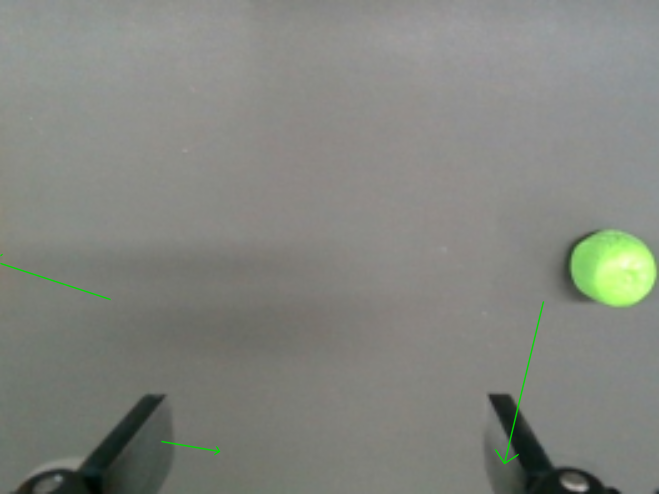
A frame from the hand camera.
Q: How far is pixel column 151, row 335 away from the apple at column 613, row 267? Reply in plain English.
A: The distance separating pixel column 151, row 335 and the apple at column 613, row 267 is roughly 49.4 cm.
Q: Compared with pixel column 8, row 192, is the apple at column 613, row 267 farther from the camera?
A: Nope.
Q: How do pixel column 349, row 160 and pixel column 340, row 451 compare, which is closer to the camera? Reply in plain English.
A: Between pixel column 349, row 160 and pixel column 340, row 451, the lens is nearest to pixel column 349, row 160.
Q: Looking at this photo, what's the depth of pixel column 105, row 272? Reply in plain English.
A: Relative to the camera, pixel column 105, row 272 sits at a depth of 60.1 cm.
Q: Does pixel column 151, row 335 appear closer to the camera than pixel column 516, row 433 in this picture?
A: Nope.
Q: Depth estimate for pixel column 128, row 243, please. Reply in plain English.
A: The image puts pixel column 128, row 243 at a depth of 59.1 cm.
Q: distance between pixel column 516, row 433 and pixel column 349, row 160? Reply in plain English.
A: Between pixel column 516, row 433 and pixel column 349, row 160, the distance is 44.9 cm.
